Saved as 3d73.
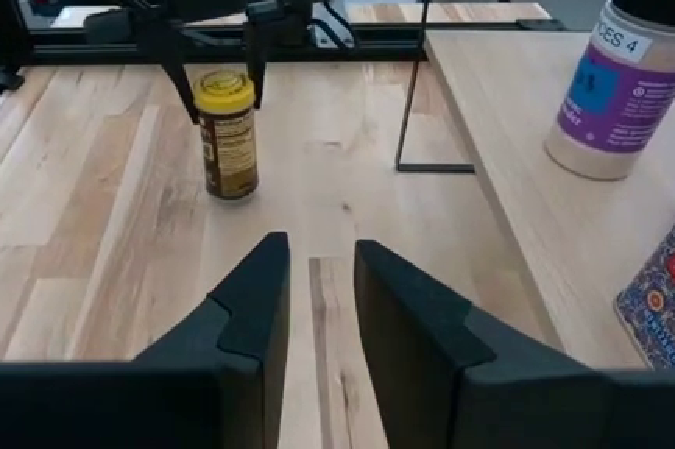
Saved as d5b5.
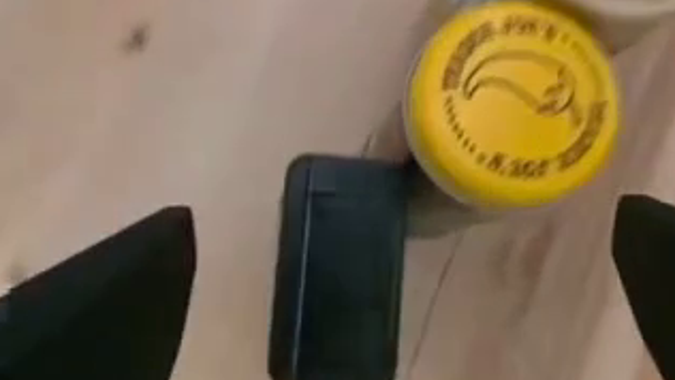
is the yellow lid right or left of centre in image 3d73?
Left.
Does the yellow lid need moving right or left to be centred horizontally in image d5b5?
Left.
